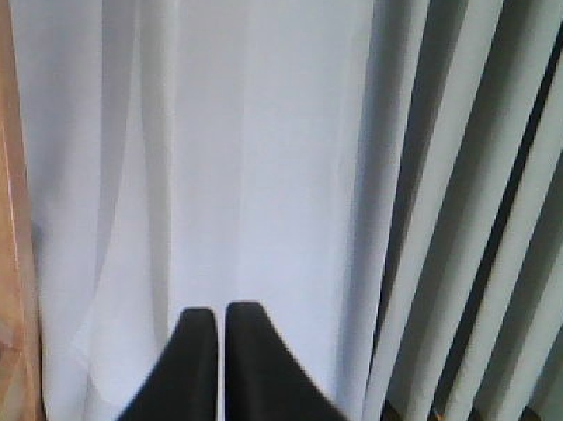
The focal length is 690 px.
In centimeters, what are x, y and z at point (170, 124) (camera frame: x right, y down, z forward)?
(-12.2, -9.6, 76.0)

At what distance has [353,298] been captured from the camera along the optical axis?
108.5cm

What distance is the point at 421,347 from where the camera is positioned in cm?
119.8

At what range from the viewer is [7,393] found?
785mm

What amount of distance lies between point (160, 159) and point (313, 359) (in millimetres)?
370

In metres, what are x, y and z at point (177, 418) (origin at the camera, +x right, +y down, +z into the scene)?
(-0.012, 0.024, 0.082)

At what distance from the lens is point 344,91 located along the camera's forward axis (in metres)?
0.815

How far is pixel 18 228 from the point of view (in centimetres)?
76.9

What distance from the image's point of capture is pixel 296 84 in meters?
0.811

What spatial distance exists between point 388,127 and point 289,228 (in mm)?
196

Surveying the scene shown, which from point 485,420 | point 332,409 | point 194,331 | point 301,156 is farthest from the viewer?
point 485,420

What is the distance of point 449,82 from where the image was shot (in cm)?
91.5

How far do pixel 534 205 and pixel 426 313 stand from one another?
0.262 meters

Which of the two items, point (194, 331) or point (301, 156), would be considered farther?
point (301, 156)

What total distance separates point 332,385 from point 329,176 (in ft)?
1.122

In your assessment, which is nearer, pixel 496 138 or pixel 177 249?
pixel 177 249

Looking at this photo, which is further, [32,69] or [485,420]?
[485,420]

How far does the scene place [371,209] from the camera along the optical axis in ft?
3.306

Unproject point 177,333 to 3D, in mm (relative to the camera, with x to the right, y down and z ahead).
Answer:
(-16, 19, 105)

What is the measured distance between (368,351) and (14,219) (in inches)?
24.56

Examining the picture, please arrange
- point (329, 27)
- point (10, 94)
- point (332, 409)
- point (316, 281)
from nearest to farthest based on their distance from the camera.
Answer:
point (332, 409) < point (10, 94) < point (329, 27) < point (316, 281)

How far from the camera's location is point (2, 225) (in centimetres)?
74.8

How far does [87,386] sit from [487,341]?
2.074 ft
